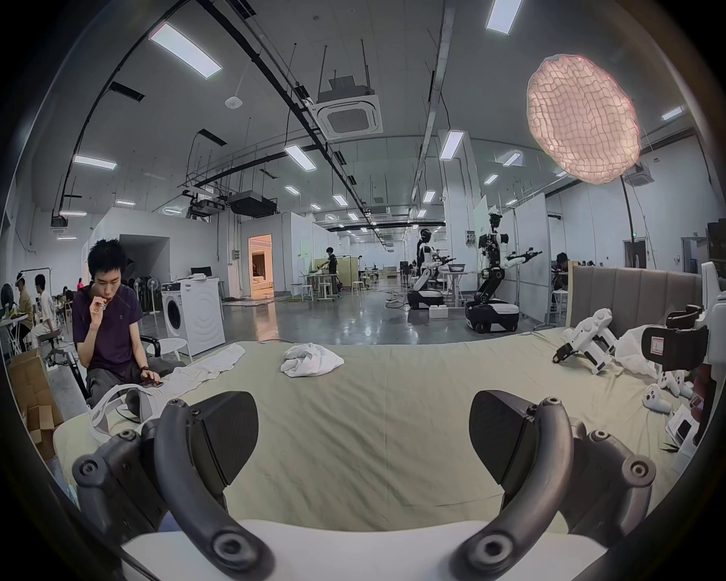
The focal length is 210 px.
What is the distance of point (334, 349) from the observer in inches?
38.69

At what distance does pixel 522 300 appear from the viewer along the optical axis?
2.885 metres

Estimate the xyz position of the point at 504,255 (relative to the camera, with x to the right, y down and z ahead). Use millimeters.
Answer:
(1731, -430, 2236)

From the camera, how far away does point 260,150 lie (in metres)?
4.899

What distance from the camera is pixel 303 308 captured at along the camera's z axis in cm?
500.8

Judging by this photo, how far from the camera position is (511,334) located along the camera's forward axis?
223.7 cm

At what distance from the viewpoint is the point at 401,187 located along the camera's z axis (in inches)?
288.90

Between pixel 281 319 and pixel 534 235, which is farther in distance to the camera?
pixel 281 319

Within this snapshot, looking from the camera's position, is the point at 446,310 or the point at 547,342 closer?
the point at 547,342

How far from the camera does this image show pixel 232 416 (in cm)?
7.5

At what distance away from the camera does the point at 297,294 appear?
261.85 inches

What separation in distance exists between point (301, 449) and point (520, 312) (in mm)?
3759

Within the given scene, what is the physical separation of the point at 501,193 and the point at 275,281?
8636mm

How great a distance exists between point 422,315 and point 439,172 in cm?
507.2

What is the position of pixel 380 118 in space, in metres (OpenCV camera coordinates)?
(0.265, -2.739, 2.673)

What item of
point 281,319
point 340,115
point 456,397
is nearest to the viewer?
point 456,397

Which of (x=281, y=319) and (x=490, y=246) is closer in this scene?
(x=490, y=246)

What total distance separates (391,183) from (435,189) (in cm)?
177.3

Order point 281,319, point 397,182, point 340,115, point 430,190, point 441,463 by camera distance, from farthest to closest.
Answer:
1. point 397,182
2. point 430,190
3. point 281,319
4. point 340,115
5. point 441,463

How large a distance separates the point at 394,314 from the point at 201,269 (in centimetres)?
631.2

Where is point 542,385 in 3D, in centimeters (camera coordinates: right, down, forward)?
(55.7, 29.4, 47.2)

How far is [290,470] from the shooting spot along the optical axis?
30.0 cm

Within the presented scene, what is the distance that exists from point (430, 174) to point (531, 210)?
4.633 metres
